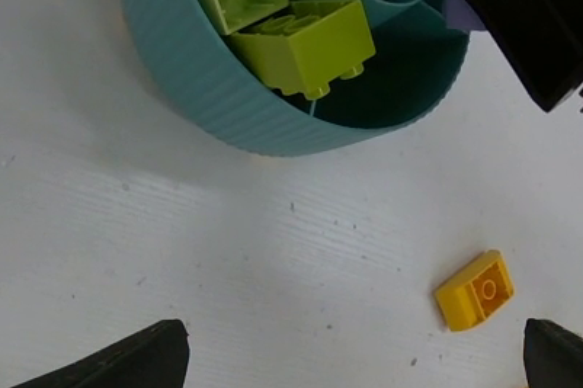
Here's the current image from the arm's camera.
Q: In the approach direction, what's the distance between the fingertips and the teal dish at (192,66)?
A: 4.7 in
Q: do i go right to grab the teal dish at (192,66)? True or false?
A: False
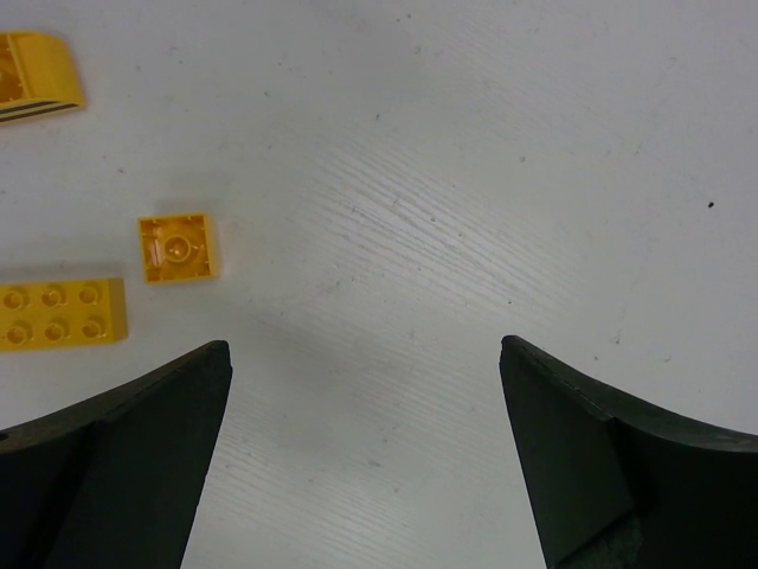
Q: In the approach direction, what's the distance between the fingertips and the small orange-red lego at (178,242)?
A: 3.2 in
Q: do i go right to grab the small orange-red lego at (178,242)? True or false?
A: False
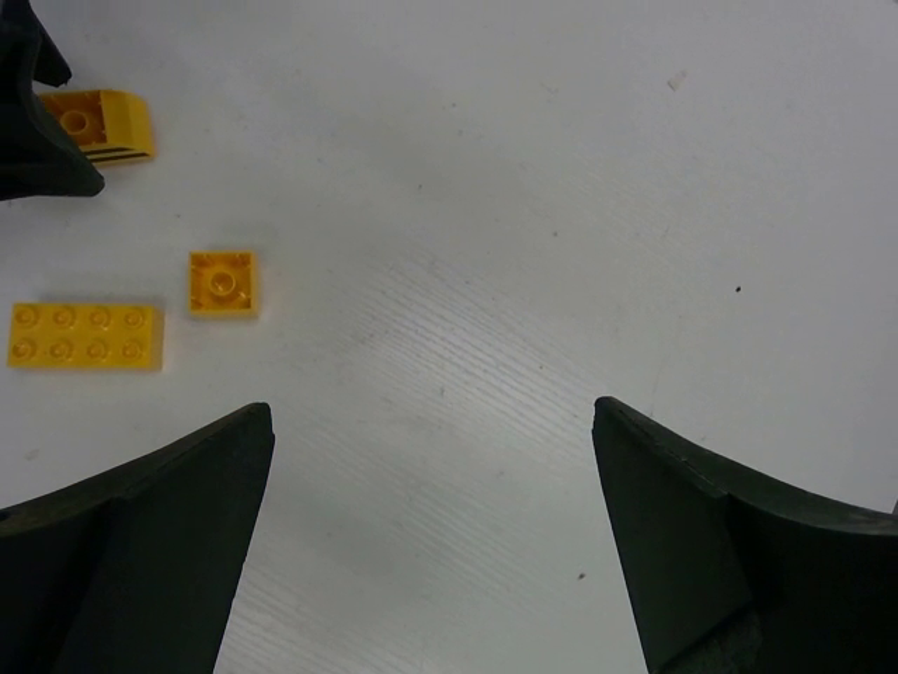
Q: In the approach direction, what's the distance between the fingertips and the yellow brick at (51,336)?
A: 3.7 in
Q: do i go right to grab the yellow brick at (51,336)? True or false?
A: False
